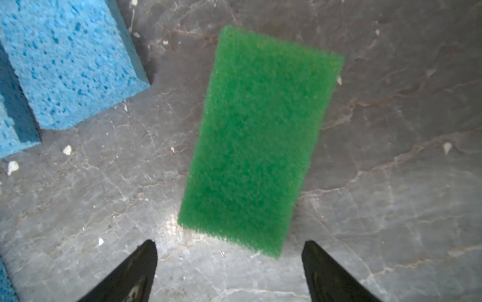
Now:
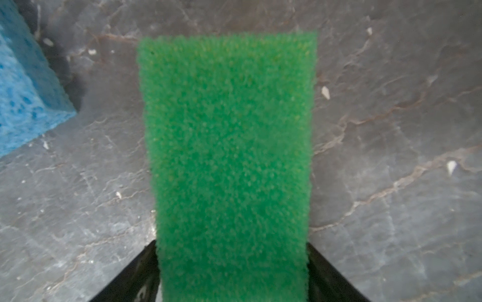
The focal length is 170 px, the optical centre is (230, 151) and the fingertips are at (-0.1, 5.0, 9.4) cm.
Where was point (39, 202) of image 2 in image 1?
[115, 150]
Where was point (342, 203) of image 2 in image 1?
[348, 171]
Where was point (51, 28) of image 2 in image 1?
[139, 25]
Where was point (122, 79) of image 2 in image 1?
[184, 63]
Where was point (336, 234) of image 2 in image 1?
[342, 197]
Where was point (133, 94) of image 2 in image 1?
[191, 74]
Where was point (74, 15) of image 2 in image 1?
[156, 16]
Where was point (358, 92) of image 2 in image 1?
[365, 80]
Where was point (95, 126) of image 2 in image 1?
[161, 96]
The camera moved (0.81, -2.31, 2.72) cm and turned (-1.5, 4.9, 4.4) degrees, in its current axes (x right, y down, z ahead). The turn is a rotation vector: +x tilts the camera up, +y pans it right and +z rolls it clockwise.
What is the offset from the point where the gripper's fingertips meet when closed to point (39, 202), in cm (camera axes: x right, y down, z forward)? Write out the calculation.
Match in image 1: (115, 150)
Lens distortion: small
Without the rotation = (115, 150) rotated by (1.5, -4.9, -4.4) degrees = (93, 155)
Parallax in x = 93 - 39 = 54 px
Pixels from centre = 93 - 230 = -137 px
Depth = (focal length * move right - pixels from centre * move ahead) / parallax = (170 * 0.81 - (-137) * 2.72) / 54 = (137.7 - (-372.64)) / 54 = 510.34 / 54 = 9.5 cm
Right of the camera: about -10.7 cm
Down from the camera: about 2.7 cm
Offset = (right, down, depth) - fingertips = (-10.7, 2.7, 9.5) - (-0.1, 5.0, 9.4) = (-10.6, -2.3, 0.1) cm
Between the fingers? no
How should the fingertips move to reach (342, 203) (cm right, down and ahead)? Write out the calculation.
Match in image 1: (348, 171)
Lens distortion: small
Without the rotation = (348, 171) rotated by (1.5, -4.9, -4.4) degrees = (328, 158)
Parallax in y = 158 - 203 = -45 px
Pixels from centre = 158 - 151 = 7 px
Depth = (focal length * move down - pixels from centre * move ahead) / parallax = (170 * (-2.31) - 7 * 2.72) / (-45) = (-392.7 - 19.04) / (-45) = -411.74 / (-45) = 9.1 cm
Right of the camera = (x - centre x) * depth / focal length = (342 - 230) * 9.1 / 170 = 6.0 cm
Down from the camera = (y - centre y) * depth / focal length = (203 - 151) * 9.1 / 170 = 2.8 cm
Offset = (right, down, depth) - fingertips = (6.0, 2.8, 9.1) - (-0.1, 5.0, 9.4) = (6.1, -2.2, -0.3) cm
Between the fingers? no
